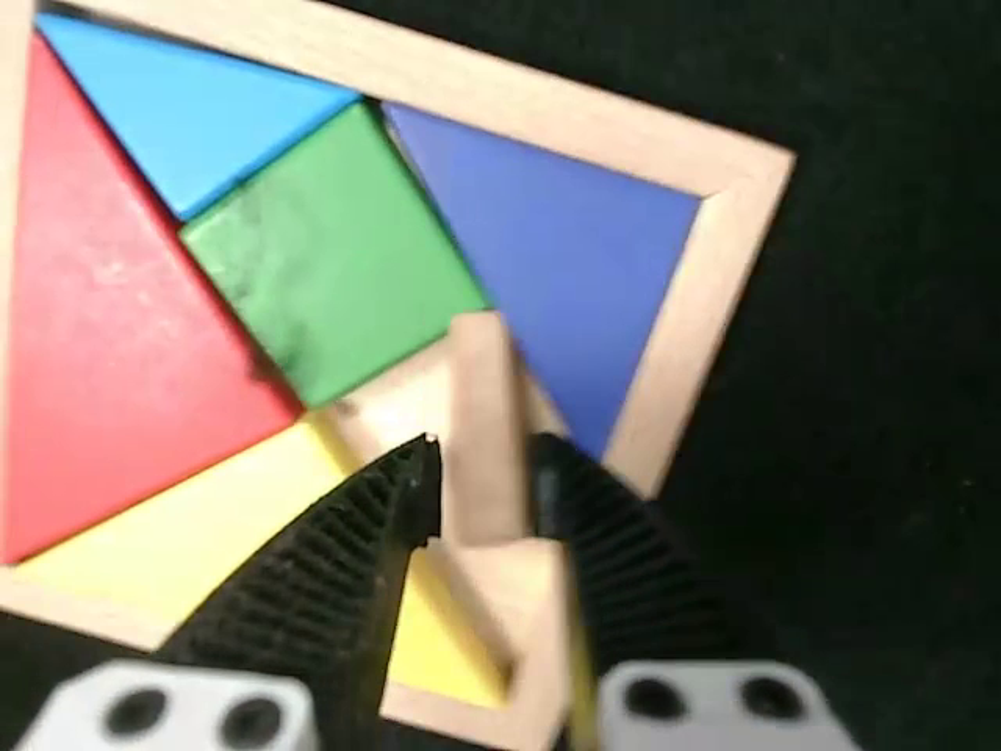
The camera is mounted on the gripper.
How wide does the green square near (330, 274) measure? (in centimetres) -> 3.8cm
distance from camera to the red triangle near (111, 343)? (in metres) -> 0.124m
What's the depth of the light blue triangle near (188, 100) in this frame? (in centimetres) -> 11.0cm
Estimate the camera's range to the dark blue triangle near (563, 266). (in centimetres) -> 11.5cm
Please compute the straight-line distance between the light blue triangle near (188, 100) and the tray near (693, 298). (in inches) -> 3.4in
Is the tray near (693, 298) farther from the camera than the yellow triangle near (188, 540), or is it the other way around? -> The yellow triangle
